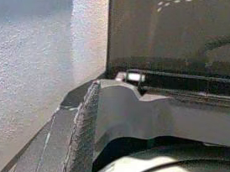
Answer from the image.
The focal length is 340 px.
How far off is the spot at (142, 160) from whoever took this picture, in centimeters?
56.3 cm.

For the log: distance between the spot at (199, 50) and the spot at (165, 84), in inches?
2.9 in.

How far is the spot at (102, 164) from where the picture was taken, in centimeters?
52.5 cm.

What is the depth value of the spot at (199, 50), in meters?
0.512 m.

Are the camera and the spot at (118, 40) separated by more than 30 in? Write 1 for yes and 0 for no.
0

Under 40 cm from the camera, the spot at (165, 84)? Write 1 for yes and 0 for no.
0

